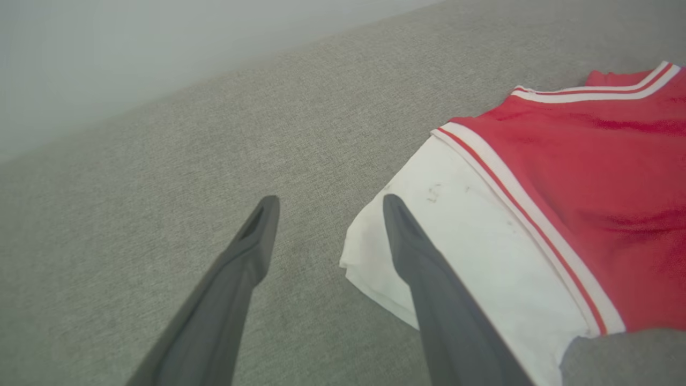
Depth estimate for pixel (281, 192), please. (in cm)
19.3

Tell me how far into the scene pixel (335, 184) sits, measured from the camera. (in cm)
19.3

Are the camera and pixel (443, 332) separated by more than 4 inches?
No

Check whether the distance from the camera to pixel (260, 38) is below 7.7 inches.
No

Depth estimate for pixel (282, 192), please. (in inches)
7.6

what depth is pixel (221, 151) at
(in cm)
22.1

